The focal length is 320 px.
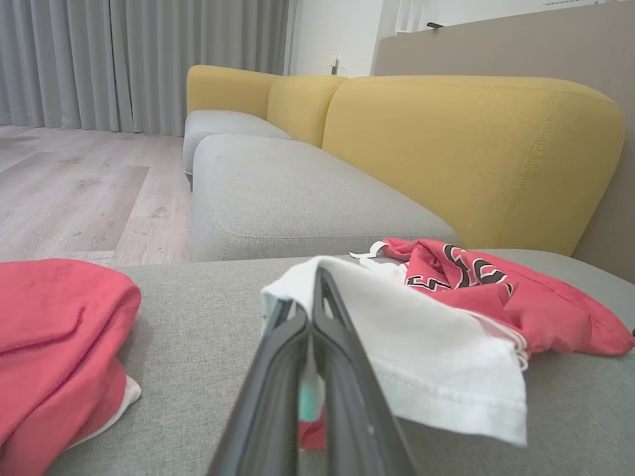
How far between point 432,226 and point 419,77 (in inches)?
24.00

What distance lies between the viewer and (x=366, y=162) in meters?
1.205

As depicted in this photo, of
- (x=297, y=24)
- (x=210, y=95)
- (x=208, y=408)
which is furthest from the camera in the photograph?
(x=297, y=24)

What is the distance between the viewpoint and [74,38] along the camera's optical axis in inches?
102.05

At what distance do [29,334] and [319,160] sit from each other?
988mm

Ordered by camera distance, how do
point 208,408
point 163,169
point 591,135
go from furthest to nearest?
point 163,169 > point 591,135 > point 208,408

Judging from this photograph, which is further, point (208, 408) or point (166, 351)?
point (166, 351)

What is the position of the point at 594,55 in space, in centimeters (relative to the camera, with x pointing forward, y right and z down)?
(80.2, 68.9, -45.4)

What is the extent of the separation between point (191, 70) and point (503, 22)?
6.934ft

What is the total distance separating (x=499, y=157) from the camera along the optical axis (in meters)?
0.704

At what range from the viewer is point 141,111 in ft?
9.760

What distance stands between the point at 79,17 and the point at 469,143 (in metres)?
3.310

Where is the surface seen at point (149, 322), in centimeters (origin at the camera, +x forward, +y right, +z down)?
(25.4, -13.6, 6.8)

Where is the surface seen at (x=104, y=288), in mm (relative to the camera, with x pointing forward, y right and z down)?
(239, -163, 39)

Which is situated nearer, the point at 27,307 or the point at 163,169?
the point at 27,307

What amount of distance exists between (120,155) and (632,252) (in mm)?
2623

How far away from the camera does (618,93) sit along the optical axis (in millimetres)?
757

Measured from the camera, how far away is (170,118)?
3087 mm

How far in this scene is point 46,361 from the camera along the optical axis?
164mm

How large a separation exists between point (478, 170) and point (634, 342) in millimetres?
514

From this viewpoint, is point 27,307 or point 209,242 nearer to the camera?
point 27,307

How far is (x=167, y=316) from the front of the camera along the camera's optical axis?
26.4 centimetres

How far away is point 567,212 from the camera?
72.4 centimetres
